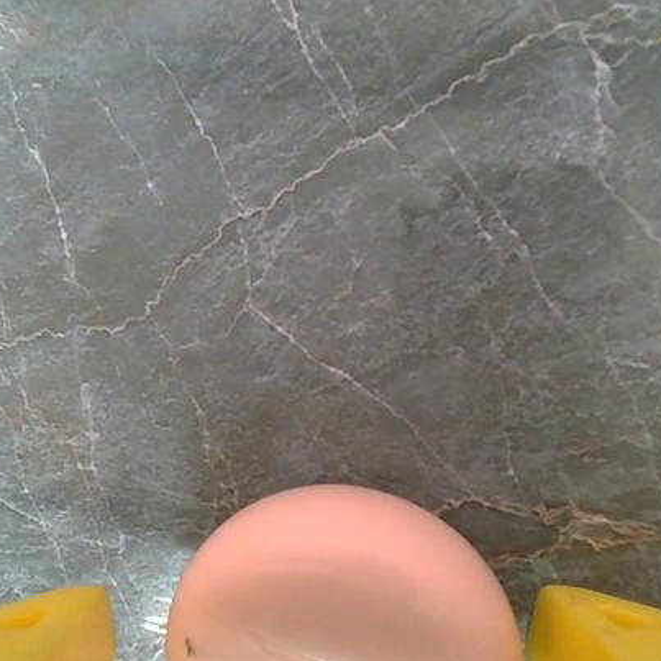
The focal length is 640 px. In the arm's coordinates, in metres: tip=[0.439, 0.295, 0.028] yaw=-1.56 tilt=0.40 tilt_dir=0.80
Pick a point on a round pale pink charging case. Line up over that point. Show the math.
Round pale pink charging case: at (346, 632)
Spot straight below the gripper: (324, 614)
Gap right in the picture ~ 0.007 m
Gap up in the picture ~ 0.006 m, after correcting for the viewing angle (in raw pixels, the point is below the landing spot)
Picture right, in the arm's axes = (cos(yaw), sin(yaw)) = (cos(-1.56), sin(-1.56)) = (0.011, -1.000)
Picture up, in the arm's axes = (-sin(yaw), cos(yaw)) = (1.000, 0.011)
Move = gap right * picture right + gap up * picture up = 0.007 * (0.011, -1.000) + 0.006 * (1.000, 0.011) = (0.006, -0.007) m
Target = tip + move = (0.439, 0.295) + (0.006, -0.007) = (0.445, 0.288) m
Distance to move = sqrt(0.006**2 + (-0.007)**2) = 0.009 m
Lined up already (within 0.02 m)? 0.009 < 0.02, so yes
